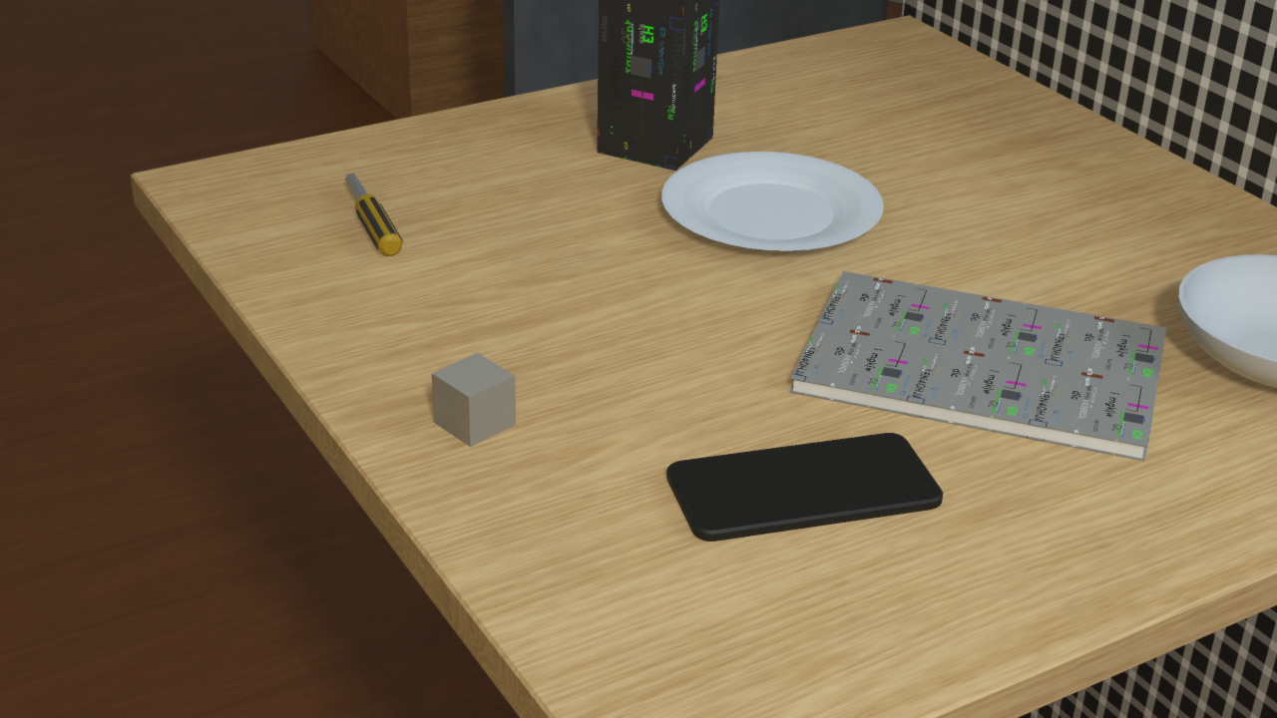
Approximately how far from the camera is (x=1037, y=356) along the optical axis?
1174 millimetres

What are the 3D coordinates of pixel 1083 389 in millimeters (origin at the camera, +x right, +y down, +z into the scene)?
(283, 19, 1141)

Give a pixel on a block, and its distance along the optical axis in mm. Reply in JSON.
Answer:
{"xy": [474, 399], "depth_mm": 1074}

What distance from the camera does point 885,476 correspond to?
1.06 meters

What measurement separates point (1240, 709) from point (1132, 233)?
0.48 m

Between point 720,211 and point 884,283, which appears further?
point 720,211

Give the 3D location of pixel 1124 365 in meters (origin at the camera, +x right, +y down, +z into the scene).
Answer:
(0.316, 0.004, 1.167)

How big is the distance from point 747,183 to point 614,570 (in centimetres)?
49.1

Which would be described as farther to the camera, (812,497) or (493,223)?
(493,223)

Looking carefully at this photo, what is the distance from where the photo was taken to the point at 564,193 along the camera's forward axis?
1386mm

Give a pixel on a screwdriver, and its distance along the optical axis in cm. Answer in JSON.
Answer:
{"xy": [374, 218], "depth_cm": 130.4}

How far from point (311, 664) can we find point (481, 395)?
131.8 centimetres

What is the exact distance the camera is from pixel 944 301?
1233 millimetres

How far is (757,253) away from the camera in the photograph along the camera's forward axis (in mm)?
1310

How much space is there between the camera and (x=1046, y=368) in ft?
3.81

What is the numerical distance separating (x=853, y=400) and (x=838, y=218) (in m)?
0.25

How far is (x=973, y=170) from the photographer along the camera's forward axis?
1.44 meters

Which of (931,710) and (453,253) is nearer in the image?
(931,710)

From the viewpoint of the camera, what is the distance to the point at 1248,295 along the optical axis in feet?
4.07
